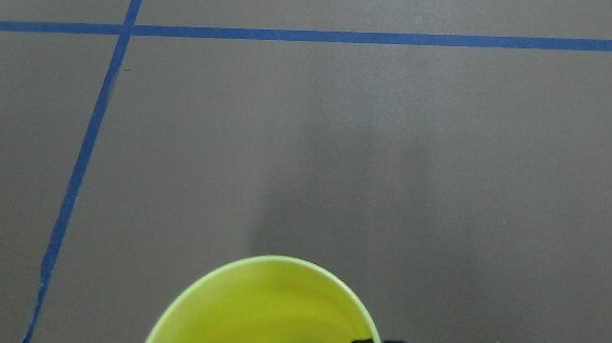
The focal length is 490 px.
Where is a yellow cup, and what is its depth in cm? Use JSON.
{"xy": [260, 307], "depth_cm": 21.4}
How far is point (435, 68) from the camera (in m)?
0.375
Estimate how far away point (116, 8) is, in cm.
42.5
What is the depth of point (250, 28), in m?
0.405
